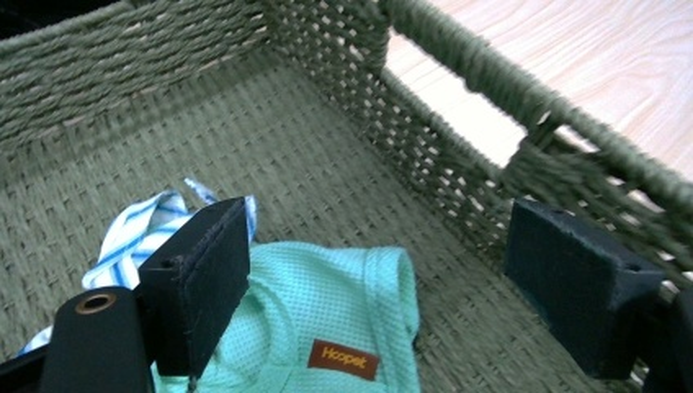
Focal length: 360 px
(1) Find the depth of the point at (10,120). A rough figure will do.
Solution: 240 millimetres
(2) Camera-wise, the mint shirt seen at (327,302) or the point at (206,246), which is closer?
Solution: the point at (206,246)
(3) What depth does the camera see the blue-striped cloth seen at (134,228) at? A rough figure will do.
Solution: 189 millimetres
